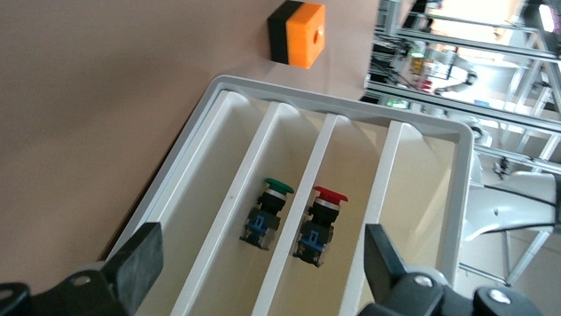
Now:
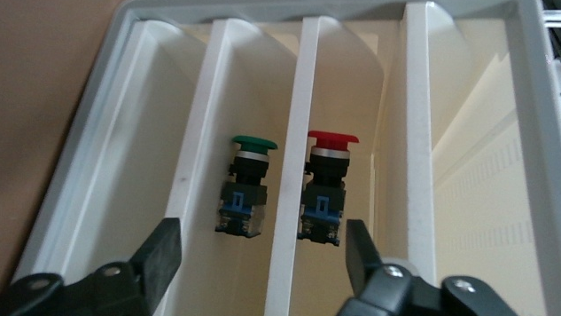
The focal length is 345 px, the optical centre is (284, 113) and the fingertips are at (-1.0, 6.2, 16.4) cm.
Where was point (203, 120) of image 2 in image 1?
[251, 163]
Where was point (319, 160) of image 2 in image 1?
[318, 207]
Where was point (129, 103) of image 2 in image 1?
[207, 141]
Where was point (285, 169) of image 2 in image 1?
[293, 207]
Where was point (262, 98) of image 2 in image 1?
[292, 154]
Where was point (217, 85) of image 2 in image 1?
[265, 142]
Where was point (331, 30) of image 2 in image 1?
[343, 124]
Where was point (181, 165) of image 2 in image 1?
[232, 188]
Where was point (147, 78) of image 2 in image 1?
[220, 127]
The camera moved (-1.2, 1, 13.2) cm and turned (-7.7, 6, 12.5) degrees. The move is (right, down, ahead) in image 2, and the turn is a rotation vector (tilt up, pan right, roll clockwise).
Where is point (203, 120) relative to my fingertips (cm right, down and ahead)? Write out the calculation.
Match in image 1: (251, 163)
Lens distortion: small
Without the rotation = (251, 163) rotated by (7.7, -6, -12.5) degrees = (222, 127)
Parallax in x = 222 − 203 = 19 px
Pixels from centre = 222 − 284 = -62 px
Depth = (focal length × move right − pixels from centre × move ahead) / parallax = (345 × (-1.2) − (-62) × 13.2) / 19 = (-414 − (-818.4)) / 19 = 404.4 / 19 = 21.3 cm
Right of the camera = (x − centre x) × depth / focal length = (203 − 284) × 21.3 / 345 = -5.0 cm
Down from the camera = (y − centre y) × depth / focal length = (120 − 113) × 21.3 / 345 = 0.4 cm
From the fingertips = (right, down, depth) − fingertips = (-5.0, 0.4, 21.3) − (-1.0, 6.2, 16.4) = (-4.0, -5.8, 4.9) cm
Is that point where the fingertips would close? no
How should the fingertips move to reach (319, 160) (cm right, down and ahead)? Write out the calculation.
Match in image 1: (318, 207)
Lens distortion: small
Without the rotation = (318, 207) rotated by (7.7, -6, -12.5) degrees = (296, 153)
Parallax in x = 296 − 319 = -23 px
Pixels from centre = 296 − 284 = 12 px
Depth = (focal length × move right − pixels from centre × move ahead) / parallax = (345 × (-1.2) − 12 × 13.2) / (-23) = (-414 − 158.4) / (-23) = -572.4 / (-23) = 24.9 cm
Right of the camera = (x − centre x) × depth / focal length = (319 − 284) × 24.9 / 345 = 2.5 cm
Down from the camera = (y − centre y) × depth / focal length = (160 − 113) × 24.9 / 345 = 3.4 cm
From the fingertips = (right, down, depth) − fingertips = (2.5, 3.4, 24.9) − (-1.0, 6.2, 16.4) = (3.5, -2.8, 8.5) cm
Is that point where the fingertips would close? no
